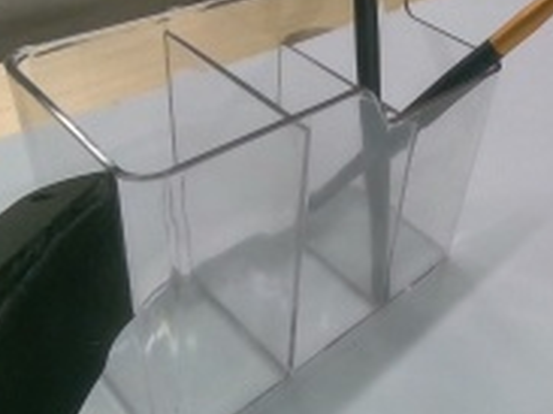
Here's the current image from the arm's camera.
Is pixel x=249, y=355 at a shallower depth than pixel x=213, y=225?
no

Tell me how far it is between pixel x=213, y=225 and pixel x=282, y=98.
87 millimetres

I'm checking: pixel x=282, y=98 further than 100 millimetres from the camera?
yes

